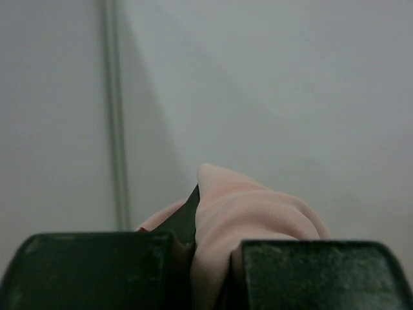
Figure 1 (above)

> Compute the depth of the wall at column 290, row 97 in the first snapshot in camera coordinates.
20.1 inches
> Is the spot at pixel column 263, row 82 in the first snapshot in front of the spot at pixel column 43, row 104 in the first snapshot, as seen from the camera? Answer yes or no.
no
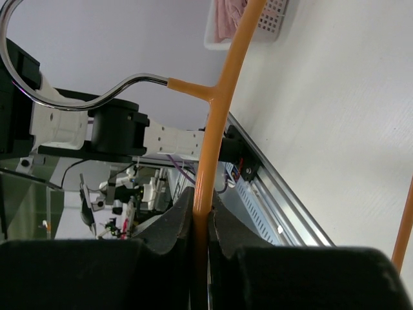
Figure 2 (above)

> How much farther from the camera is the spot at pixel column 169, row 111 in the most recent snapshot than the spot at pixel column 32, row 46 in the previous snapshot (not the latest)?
20.0 inches
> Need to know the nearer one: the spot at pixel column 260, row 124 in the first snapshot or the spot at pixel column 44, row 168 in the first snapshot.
the spot at pixel column 44, row 168 in the first snapshot
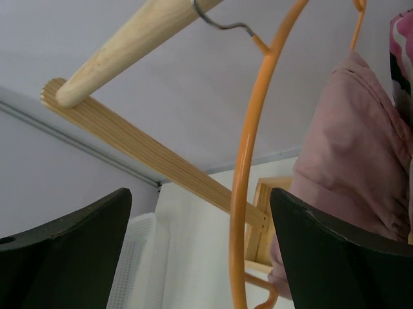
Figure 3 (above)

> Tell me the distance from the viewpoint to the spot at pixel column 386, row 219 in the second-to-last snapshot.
12.0 inches
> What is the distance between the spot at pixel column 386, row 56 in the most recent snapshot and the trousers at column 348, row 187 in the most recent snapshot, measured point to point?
14.0 inches
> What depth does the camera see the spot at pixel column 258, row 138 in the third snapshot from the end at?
21.8 inches
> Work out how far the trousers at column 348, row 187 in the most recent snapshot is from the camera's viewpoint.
8.7 inches
